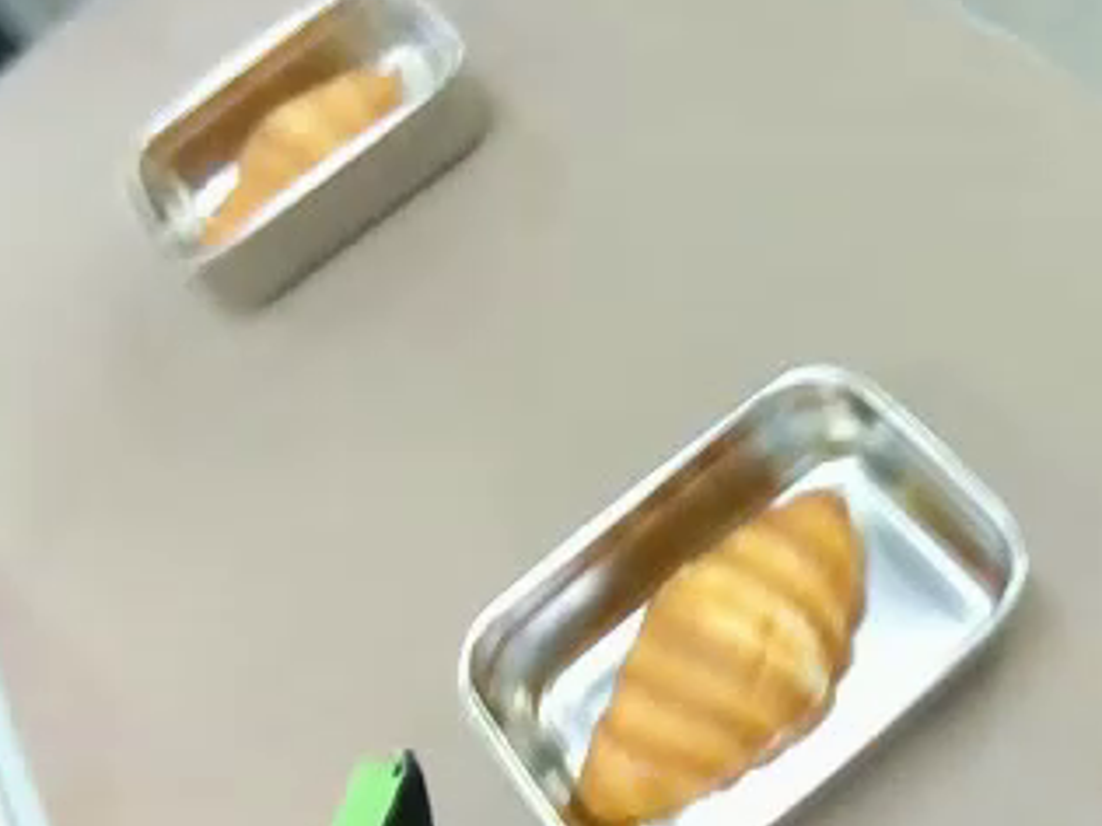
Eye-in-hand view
**How long do you think the golden croissant near x=739, y=656 is?**
Roughly 12.4 centimeters at its longest.

**In the real world, how wide is the golden croissant near x=739, y=656?**
Roughly 7.1 centimeters.

